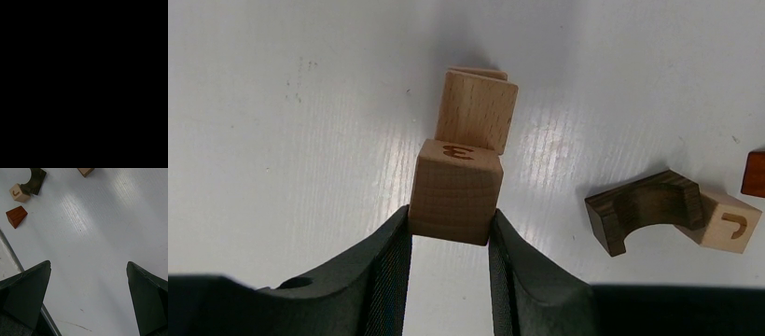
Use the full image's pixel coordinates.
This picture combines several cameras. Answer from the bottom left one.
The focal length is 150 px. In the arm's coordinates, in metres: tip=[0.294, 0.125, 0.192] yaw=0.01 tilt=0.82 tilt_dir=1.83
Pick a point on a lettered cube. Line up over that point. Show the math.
Lettered cube: at (18, 192)
Spot straight below the gripper: (113, 247)
Gap right in the image ≈ -0.219 m
Gap up in the image ≈ 0.126 m
Image right, in the arm's axes = (cos(yaw), sin(yaw)) = (cos(0.01), sin(0.01)) = (1.000, 0.010)
Image up, in the arm's axes = (-sin(yaw), cos(yaw)) = (-0.010, 1.000)
Move = gap right × image right + gap up × image up = -0.219 × (1.000, 0.010) + 0.126 × (-0.010, 1.000) = (-0.220, 0.124) m
Target = tip + move = (0.294, 0.125) + (-0.220, 0.124) = (0.074, 0.249) m
Distance to move = √((-0.220)² + 0.124²) = 0.253 m
Already lined up (within 0.02 m)? 0.253 ≥ 0.02, so no
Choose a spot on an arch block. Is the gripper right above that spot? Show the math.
Arch block: at (35, 174)
Spot straight below the gripper: (113, 247)
Gap right in the image ≈ -0.178 m
Gap up in the image ≈ 0.166 m
Image right, in the arm's axes = (cos(yaw), sin(yaw)) = (cos(0.01), sin(0.01)) = (1.000, 0.010)
Image up, in the arm's axes = (-sin(yaw), cos(yaw)) = (-0.010, 1.000)
Move = gap right × image right + gap up × image up = -0.178 × (1.000, 0.010) + 0.166 × (-0.010, 1.000) = (-0.180, 0.164) m
Target = tip + move = (0.294, 0.125) + (-0.180, 0.164) = (0.114, 0.289) m
Distance to move = √((-0.180)² + 0.164²) = 0.244 m
Lined up (within 0.02 m)? 0.244 ≥ 0.02, so no
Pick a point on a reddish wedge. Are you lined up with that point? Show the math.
Reddish wedge: at (16, 217)
Spot straight below the gripper: (113, 247)
Gap right in the image ≈ -0.237 m
Gap up in the image ≈ 0.071 m
Image right, in the arm's axes = (cos(yaw), sin(yaw)) = (cos(0.01), sin(0.01)) = (1.000, 0.010)
Image up, in the arm's axes = (-sin(yaw), cos(yaw)) = (-0.010, 1.000)
Move = gap right × image right + gap up × image up = -0.237 × (1.000, 0.010) + 0.071 × (-0.010, 1.000) = (-0.238, 0.069) m
Target = tip + move = (0.294, 0.125) + (-0.238, 0.069) = (0.056, 0.194) m
Distance to move = √((-0.238)² + 0.069²) = 0.248 m
Lined up (within 0.02 m)? 0.248 ≥ 0.02, so no
